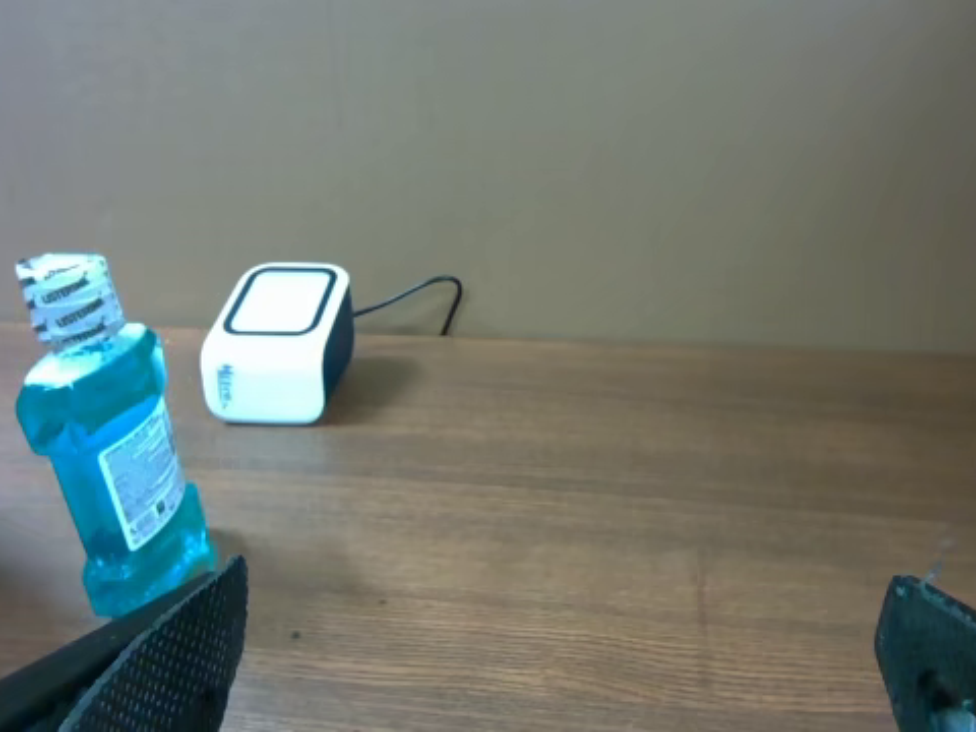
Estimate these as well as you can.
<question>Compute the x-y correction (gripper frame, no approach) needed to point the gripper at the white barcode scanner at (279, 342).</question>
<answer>205 mm to the left; 111 mm down</answer>
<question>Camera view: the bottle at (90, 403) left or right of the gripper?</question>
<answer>Left</answer>
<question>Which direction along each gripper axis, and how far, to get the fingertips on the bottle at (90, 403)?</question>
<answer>198 mm to the left; 58 mm down; 169 mm forward</answer>
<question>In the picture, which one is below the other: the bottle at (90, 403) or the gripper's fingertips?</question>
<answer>The gripper's fingertips</answer>
